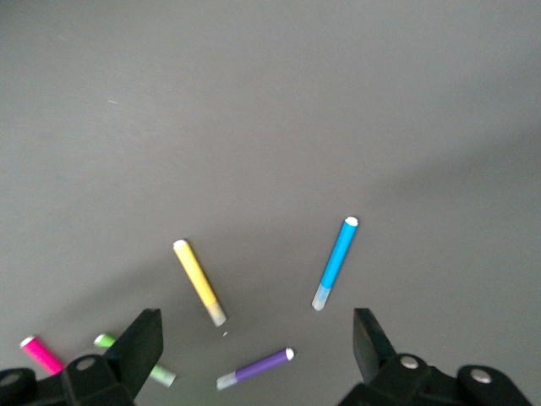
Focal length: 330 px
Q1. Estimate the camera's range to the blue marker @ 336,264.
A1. 40.5 centimetres

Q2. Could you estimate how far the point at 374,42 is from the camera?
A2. 32.9 centimetres

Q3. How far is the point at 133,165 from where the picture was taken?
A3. 39.8 centimetres

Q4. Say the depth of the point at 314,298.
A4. 43.3 centimetres

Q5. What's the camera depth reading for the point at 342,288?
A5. 42.6 centimetres

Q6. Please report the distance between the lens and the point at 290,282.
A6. 43.0 centimetres

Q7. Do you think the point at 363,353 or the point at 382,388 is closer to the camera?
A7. The point at 382,388

